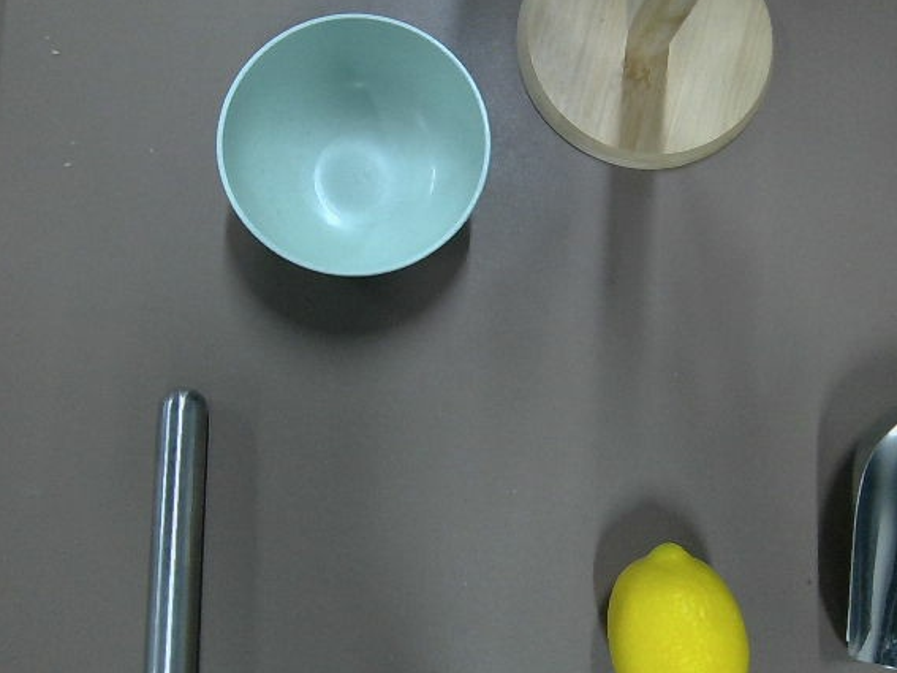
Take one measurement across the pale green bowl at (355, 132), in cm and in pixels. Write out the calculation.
Actual size: about 13.3 cm
Edge pixels: (217, 144), (489, 144)
Apparent size = 489 - 217 = 272 px
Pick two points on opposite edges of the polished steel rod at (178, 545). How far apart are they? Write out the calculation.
Actual size: about 2.5 cm
Edge pixels: (152, 544), (201, 547)
Apparent size = sqrt((201 - 152)^2 + (547 - 544)^2) = 49 px
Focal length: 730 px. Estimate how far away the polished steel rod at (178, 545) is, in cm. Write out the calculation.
Distance from the camera = focal length * actual size / apparent size = 730 * 2.5 / 49 = 37.2 cm
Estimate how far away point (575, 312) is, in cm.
40.9
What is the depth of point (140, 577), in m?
0.382
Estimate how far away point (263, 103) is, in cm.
37.8
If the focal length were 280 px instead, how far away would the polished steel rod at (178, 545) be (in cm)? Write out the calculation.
Distance from the camera = focal length * actual size / apparent size = 280 * 2.5 / 49 = 14.3 cm
